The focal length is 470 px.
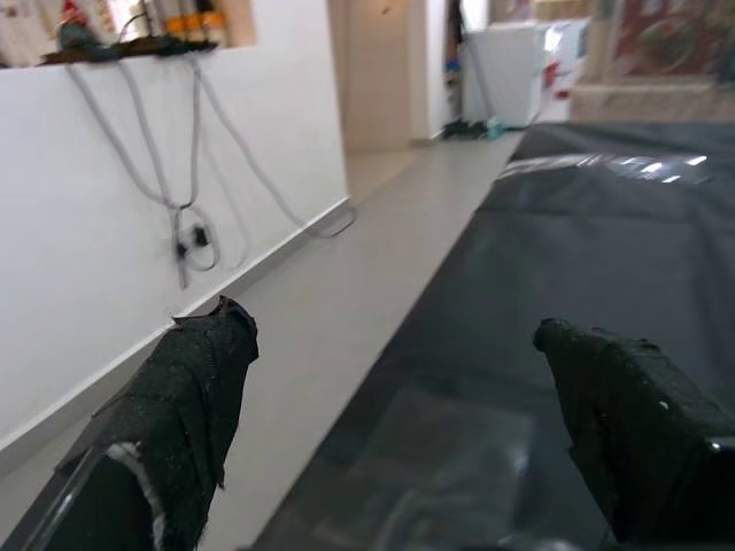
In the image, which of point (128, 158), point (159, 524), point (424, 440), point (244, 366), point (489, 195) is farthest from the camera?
point (128, 158)

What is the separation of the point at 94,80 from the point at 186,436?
4.260ft

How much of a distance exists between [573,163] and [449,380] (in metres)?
0.36

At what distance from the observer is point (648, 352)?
77mm

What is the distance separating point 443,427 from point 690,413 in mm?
134

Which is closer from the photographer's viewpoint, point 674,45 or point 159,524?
point 159,524

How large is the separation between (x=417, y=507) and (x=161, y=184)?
1.36 m

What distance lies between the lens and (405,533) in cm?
15.1

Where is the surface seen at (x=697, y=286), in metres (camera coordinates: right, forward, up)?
(0.184, 0.267, -0.003)

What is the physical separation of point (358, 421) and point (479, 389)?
5.5cm

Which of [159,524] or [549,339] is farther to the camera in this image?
[549,339]

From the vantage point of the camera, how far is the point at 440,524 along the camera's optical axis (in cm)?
15.3

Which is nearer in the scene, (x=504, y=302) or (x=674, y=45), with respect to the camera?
(x=504, y=302)

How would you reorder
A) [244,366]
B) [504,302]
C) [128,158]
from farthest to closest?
1. [128,158]
2. [504,302]
3. [244,366]

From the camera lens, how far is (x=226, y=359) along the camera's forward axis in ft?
0.28

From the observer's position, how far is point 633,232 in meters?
0.34

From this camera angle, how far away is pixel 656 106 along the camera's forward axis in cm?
96.2

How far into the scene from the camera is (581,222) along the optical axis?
14.12 inches

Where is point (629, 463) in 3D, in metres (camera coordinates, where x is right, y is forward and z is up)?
(0.039, 0.073, -0.028)

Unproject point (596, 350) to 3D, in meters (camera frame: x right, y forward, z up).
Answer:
(0.039, 0.083, -0.012)

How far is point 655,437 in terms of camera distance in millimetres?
67

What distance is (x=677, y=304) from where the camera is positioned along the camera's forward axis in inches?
9.96

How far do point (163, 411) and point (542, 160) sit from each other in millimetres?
509
